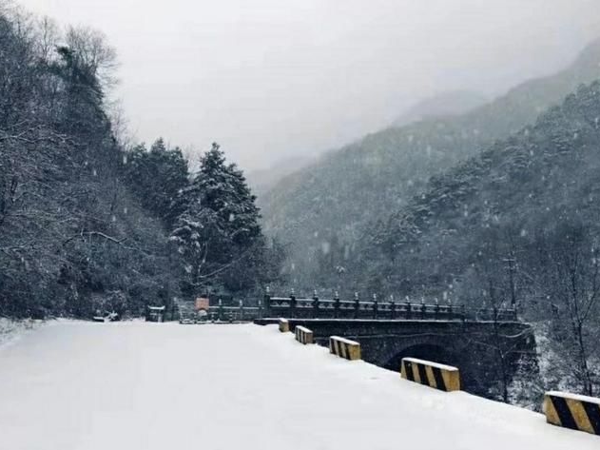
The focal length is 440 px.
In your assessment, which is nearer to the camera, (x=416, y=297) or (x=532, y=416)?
(x=532, y=416)

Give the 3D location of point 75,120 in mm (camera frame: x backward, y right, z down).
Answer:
(-34327, -17323, -8072)

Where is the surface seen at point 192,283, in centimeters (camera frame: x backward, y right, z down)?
(-4242, -1026, 553)

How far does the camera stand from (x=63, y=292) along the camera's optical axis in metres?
27.2

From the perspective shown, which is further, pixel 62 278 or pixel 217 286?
pixel 217 286

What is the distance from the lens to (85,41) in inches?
1775

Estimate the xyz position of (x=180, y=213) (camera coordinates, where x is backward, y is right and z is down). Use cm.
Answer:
(-4957, -1336, -127)

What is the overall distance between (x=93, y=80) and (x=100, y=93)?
4.56 ft

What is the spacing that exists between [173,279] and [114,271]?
6.57 metres

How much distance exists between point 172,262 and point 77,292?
11140 millimetres

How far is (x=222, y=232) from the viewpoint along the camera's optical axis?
44.8 metres

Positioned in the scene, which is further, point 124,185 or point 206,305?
point 124,185

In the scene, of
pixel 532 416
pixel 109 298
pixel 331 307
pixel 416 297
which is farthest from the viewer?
pixel 416 297

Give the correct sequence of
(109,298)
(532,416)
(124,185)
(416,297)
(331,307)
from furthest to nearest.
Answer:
(416,297) > (124,185) > (109,298) > (331,307) > (532,416)

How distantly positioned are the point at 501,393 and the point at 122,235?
32012 mm

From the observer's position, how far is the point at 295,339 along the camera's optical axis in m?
16.6

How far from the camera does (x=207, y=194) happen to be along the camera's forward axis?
45977mm

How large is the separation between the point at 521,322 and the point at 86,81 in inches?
1858

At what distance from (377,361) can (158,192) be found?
34539 mm

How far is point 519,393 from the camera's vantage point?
35.0m

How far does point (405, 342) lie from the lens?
27.6 metres

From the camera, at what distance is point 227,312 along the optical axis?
1159 inches

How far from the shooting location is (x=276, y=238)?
61440 mm
